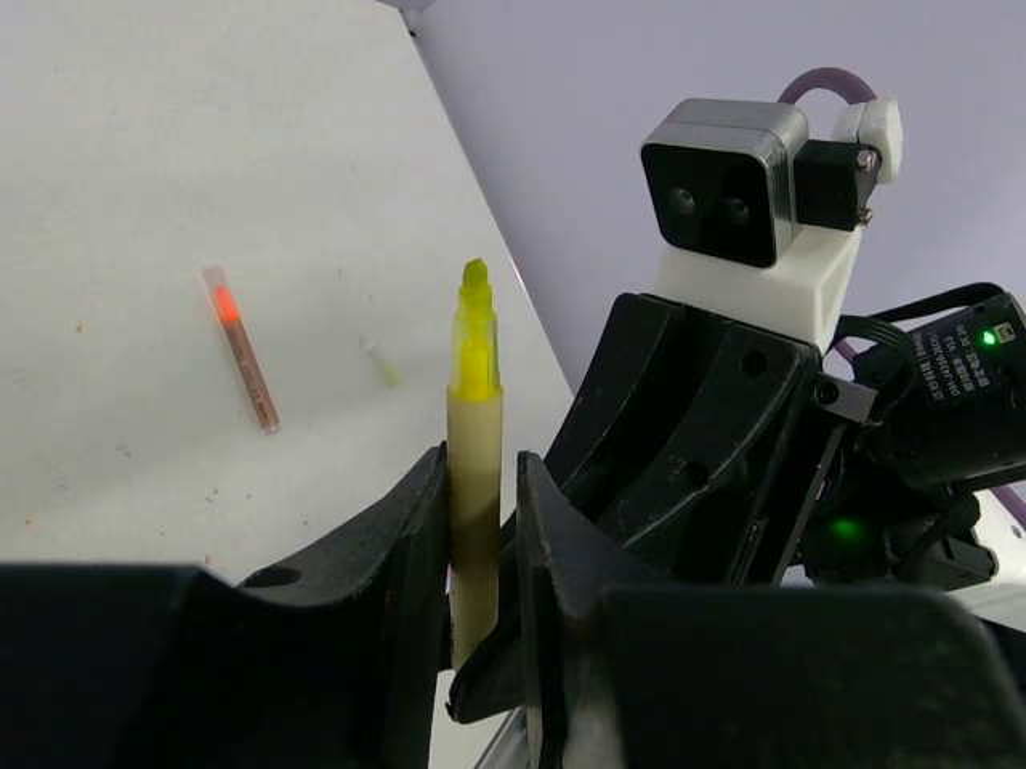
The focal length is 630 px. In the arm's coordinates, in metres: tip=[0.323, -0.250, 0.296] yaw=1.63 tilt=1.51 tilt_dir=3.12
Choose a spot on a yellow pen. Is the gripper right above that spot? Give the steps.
Yellow pen: pixel (475, 391)
Where the gripper would land: (37, 626)
Offset right in the picture ≈ -0.022 m (as if seen from straight overhead; perspective puts the point's pixel right of the landing spot)
Offset up in the picture ≈ 0.002 m
Picture right, in the arm's axes = (cos(yaw), sin(yaw)) = (cos(1.63), sin(1.63)) = (-0.059, 0.998)
Picture up, in the arm's axes = (-sin(yaw), cos(yaw)) = (-0.998, -0.059)
Move = offset right × picture right + offset up × picture up = -0.022 × (-0.059, 0.998) + 0.002 × (-0.998, -0.059) = (-0.001, -0.022) m
New position = tip + move = (0.323, -0.250) + (-0.001, -0.022) = (0.322, -0.272) m
Distance to move = √((-0.001)² + (-0.022)²) = 0.022 m
Lined up (within 0.02 m)? 0.022 ≥ 0.02, so no
